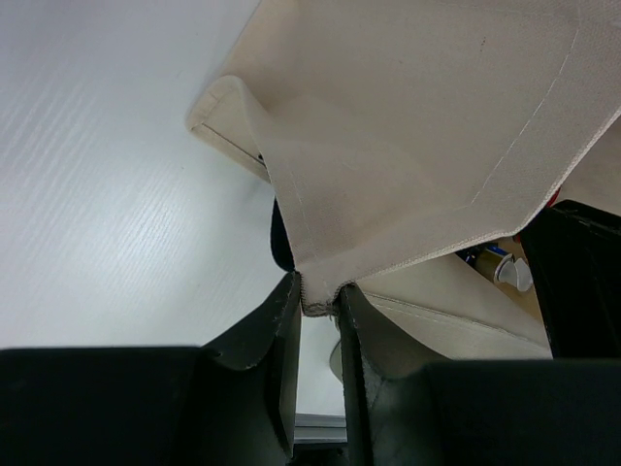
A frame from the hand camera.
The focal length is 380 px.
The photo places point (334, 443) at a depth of 0.59 m.
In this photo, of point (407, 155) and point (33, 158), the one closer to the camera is point (407, 155).
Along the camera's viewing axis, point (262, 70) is 0.28 m out.
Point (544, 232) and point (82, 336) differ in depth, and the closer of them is point (544, 232).
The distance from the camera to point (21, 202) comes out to 0.24 m.
